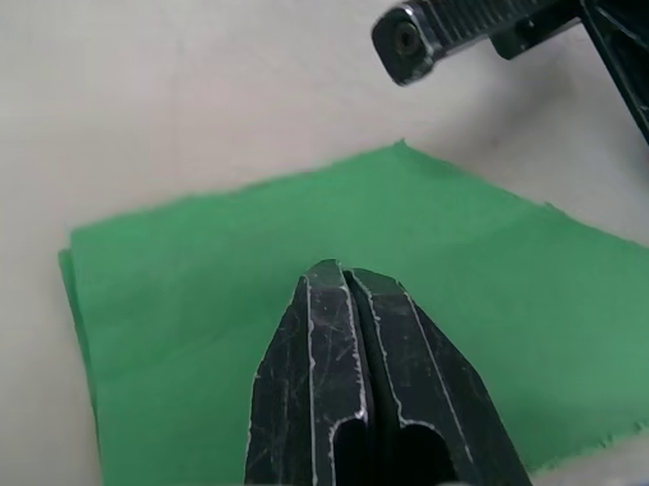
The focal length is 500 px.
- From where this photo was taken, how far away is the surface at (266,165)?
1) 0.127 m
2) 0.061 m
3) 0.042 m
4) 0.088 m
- 1) 0.127 m
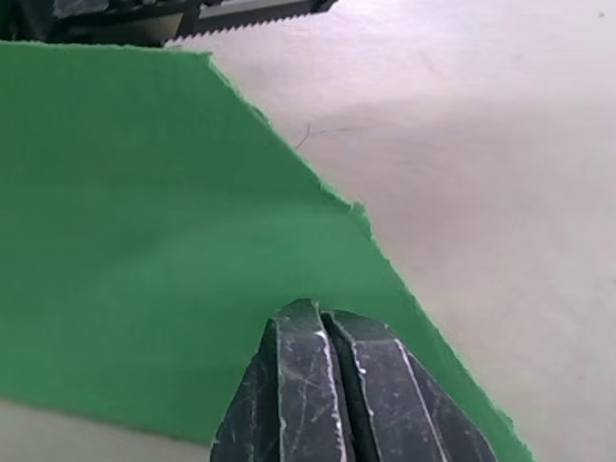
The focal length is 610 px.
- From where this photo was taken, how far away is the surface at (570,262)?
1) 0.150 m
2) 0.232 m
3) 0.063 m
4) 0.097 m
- 1) 0.150 m
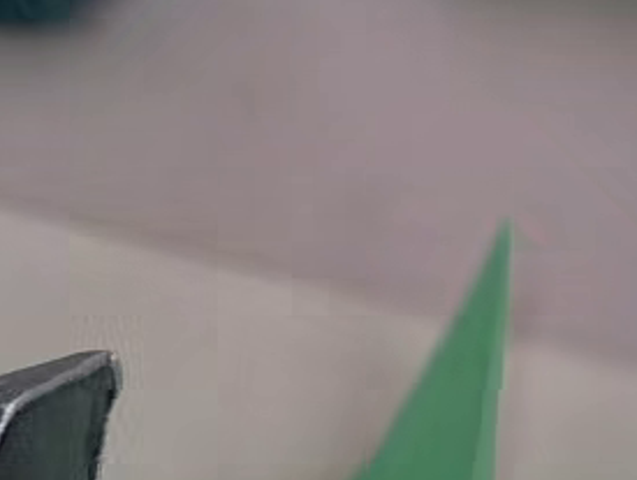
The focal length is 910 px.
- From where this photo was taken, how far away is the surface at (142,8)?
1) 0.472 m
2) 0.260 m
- 2) 0.260 m
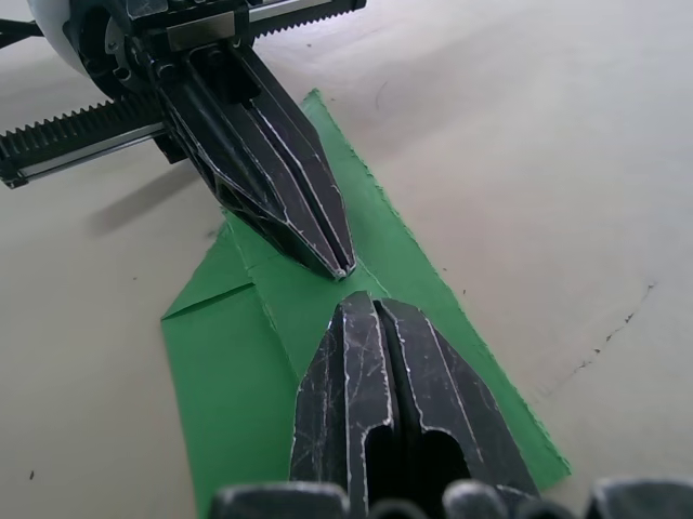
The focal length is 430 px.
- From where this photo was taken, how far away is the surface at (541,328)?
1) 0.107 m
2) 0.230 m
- 1) 0.107 m
